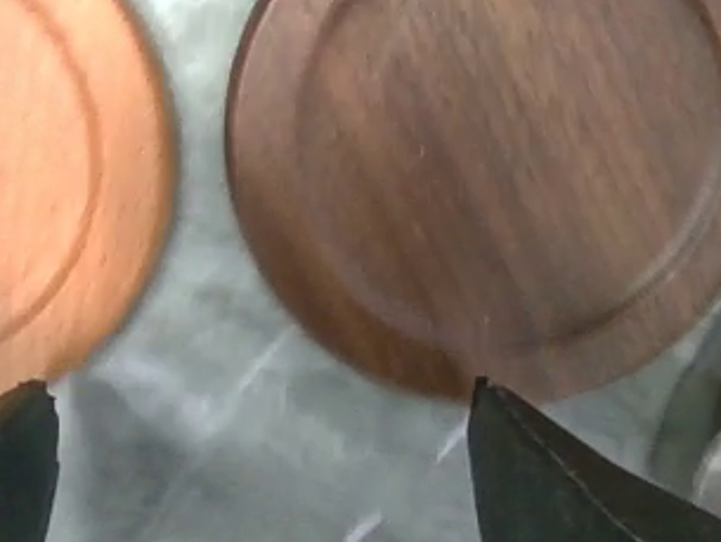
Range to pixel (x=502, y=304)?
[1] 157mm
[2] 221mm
1
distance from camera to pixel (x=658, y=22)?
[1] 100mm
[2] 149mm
2
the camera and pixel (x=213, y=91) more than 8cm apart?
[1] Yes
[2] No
1
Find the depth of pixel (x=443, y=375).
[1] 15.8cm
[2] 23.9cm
1
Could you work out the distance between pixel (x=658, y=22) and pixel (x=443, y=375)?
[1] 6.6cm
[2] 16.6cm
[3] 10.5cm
1
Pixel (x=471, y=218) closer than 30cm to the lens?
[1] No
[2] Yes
2
